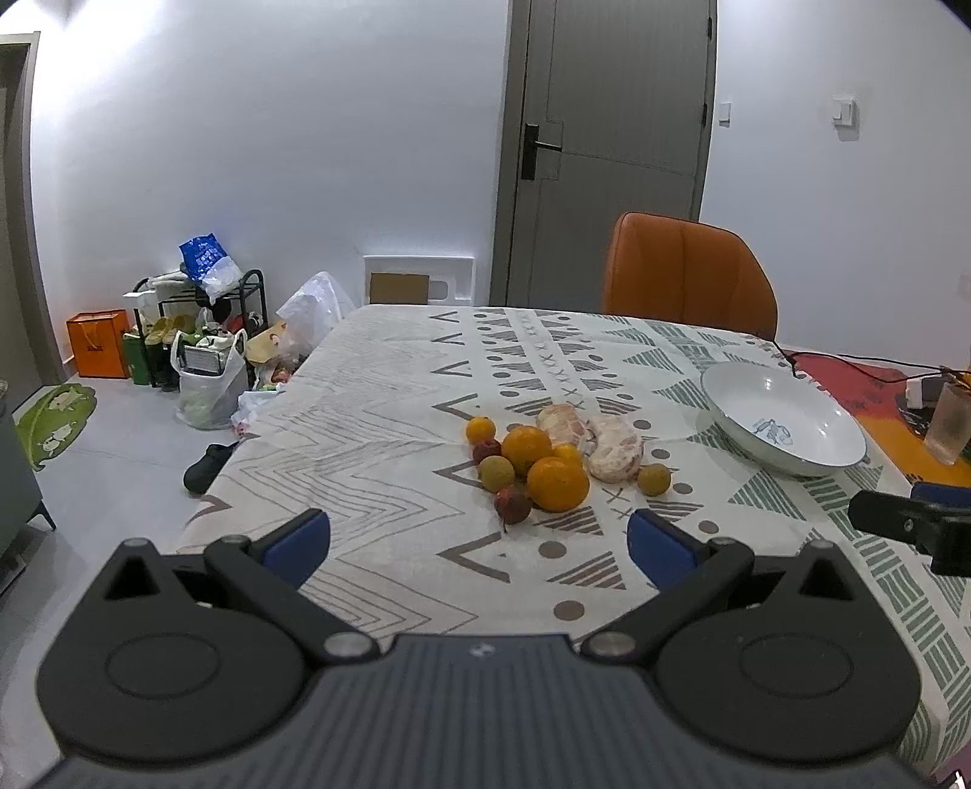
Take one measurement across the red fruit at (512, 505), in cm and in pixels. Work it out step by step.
Physical size ≈ 2.5 cm
Endpoints: (502, 489), (523, 520)
Size in pixels = √((523 − 502)² + (520 − 489)²) = 37 px
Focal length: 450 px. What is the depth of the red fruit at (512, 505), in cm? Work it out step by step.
Depth = focal length × physical size ÷ size in pixels = 450 × 2.5 ÷ 37 = 30.4 cm
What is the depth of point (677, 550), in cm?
10.4
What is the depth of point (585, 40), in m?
1.32
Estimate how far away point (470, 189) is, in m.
1.64
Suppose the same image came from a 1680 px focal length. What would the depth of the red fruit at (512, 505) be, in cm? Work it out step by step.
Depth = focal length × physical size ÷ size in pixels = 1680 × 2.5 ÷ 37 = 113.5 cm
